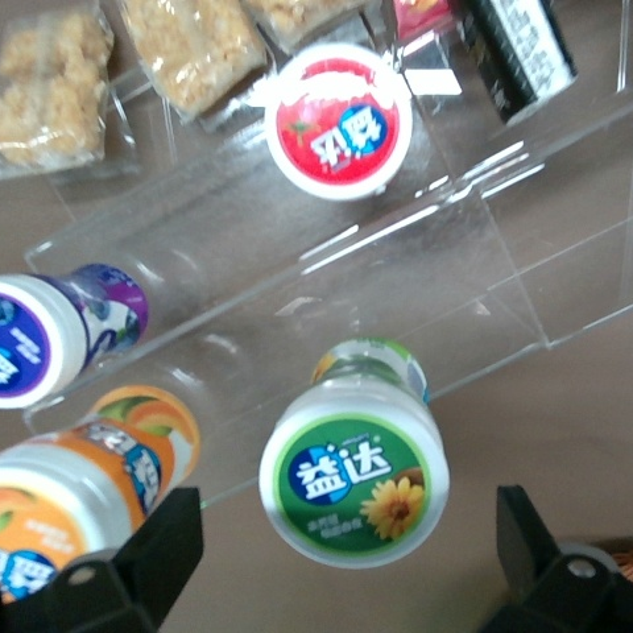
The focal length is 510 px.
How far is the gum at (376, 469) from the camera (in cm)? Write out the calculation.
Physical span ~ 5.5 cm
Edge pixels: (290, 404), (439, 518)
Apparent span = sqrt((439 - 290)**2 + (518 - 404)**2) = 188 px
Distance = focal length * physical span / apparent span = 510 * 5.5 / 188 = 14.9 cm
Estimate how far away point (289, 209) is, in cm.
35.7
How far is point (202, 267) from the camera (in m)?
0.367
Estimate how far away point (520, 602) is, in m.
0.083
